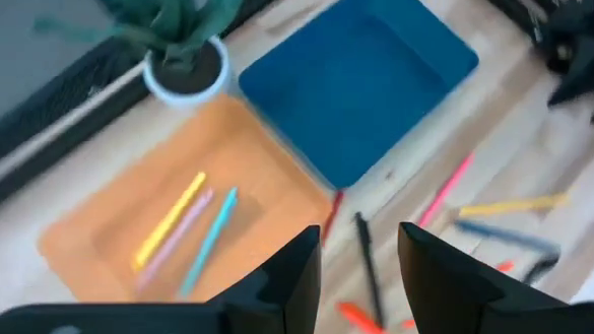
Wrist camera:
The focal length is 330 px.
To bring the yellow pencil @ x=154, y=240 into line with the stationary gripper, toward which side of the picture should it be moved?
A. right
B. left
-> A
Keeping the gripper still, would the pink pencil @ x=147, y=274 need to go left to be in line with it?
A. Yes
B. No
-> B
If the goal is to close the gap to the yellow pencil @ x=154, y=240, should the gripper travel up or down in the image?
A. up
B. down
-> B
